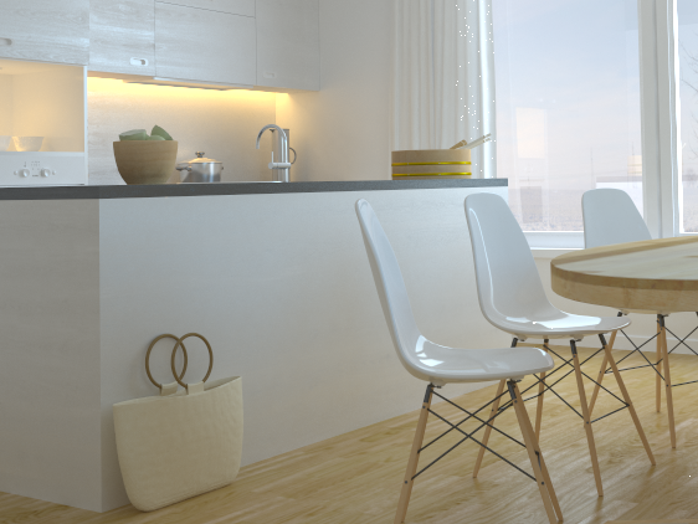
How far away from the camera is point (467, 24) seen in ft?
20.8

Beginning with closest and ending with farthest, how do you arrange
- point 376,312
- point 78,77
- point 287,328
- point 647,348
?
point 287,328 → point 376,312 → point 78,77 → point 647,348

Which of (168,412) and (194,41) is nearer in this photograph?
(168,412)

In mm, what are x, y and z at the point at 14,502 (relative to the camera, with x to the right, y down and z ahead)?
(-999, 713, 3539)

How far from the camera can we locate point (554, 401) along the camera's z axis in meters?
4.68

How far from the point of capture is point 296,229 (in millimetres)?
4006

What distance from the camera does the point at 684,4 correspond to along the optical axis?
570 centimetres

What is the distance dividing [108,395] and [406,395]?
1.53 meters

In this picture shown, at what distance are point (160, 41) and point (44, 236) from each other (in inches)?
113

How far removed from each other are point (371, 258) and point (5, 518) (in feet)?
4.62

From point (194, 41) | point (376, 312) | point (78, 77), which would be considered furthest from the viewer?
point (194, 41)

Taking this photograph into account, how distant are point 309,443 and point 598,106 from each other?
2.92 metres

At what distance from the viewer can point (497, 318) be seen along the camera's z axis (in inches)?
140

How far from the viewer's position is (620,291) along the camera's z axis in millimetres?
2351

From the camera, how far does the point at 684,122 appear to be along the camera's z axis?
5.76 meters

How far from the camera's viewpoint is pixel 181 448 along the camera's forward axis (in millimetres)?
3416

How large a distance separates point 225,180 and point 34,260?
3623 millimetres

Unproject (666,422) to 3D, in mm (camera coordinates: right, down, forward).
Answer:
(1213, 616, 4199)

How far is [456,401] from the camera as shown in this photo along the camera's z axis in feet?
15.6

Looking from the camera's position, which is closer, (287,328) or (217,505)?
(217,505)

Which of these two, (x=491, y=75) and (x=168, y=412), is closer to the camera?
(x=168, y=412)

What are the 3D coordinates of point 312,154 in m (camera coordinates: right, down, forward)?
(-0.24, -0.71, 7.27)

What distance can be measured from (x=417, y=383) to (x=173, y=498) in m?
1.47
